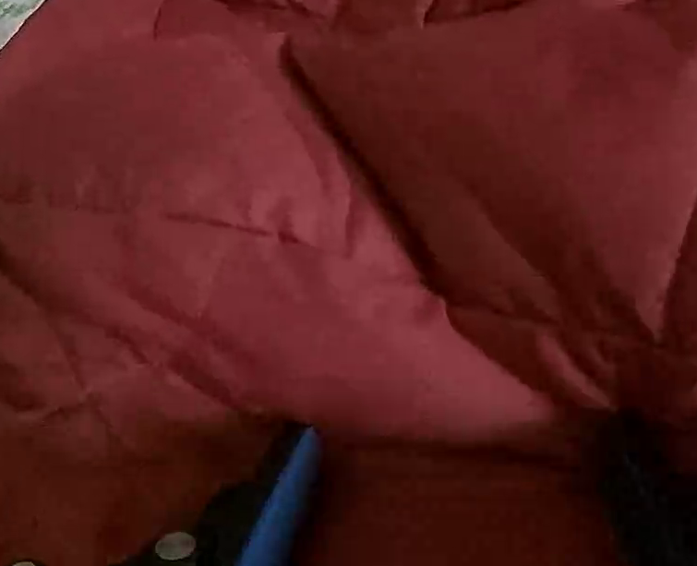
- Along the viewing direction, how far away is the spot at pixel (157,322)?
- Approximately 12.6 centimeters
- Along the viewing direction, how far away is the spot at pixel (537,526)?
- Approximately 9.3 centimeters
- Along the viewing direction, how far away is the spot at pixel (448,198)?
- Approximately 11.7 centimeters
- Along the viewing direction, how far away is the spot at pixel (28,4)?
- Approximately 36.0 centimeters
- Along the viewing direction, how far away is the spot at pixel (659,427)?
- Approximately 9.6 centimeters
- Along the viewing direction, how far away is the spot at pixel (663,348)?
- Approximately 9.3 centimeters
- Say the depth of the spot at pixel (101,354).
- Approximately 12.9 centimeters
